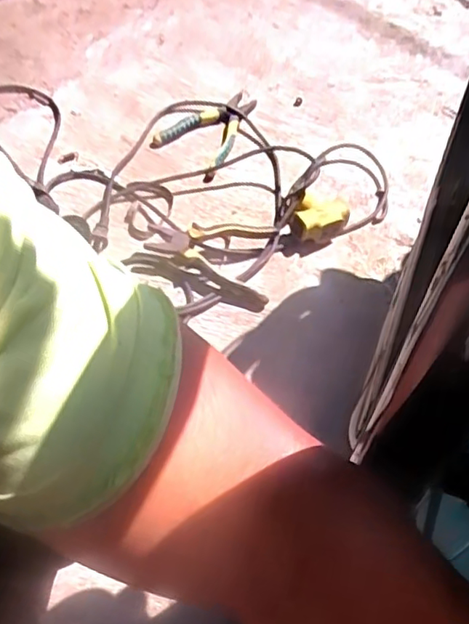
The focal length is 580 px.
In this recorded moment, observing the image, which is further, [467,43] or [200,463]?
[467,43]

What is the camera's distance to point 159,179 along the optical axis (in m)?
0.971

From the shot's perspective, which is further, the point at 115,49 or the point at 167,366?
the point at 115,49

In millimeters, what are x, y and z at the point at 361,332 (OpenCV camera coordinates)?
(186, 35, 862)

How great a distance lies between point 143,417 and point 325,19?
49.16 inches

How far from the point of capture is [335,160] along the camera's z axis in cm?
103.2

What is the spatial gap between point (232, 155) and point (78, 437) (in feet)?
2.911

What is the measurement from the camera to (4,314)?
0.172 metres

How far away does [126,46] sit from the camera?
1174mm

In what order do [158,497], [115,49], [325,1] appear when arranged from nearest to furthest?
[158,497] < [115,49] < [325,1]

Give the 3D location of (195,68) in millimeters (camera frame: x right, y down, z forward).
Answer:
(-73, -421, 1121)

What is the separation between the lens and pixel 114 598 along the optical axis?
60.0cm

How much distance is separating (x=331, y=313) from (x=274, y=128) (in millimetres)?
365

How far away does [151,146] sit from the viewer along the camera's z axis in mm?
1006

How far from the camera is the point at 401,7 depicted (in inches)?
55.75

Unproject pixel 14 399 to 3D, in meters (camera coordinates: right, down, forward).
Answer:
(-0.066, 0.027, 0.167)

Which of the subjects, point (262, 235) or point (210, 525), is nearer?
point (210, 525)

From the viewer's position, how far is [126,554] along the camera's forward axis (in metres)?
0.182

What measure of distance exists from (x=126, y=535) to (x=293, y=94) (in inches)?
41.32

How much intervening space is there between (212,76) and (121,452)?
1.049 m

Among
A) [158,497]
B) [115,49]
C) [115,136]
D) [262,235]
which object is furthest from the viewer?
[115,49]

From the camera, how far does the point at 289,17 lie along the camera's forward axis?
4.085 feet

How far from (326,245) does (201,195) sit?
21.1 centimetres
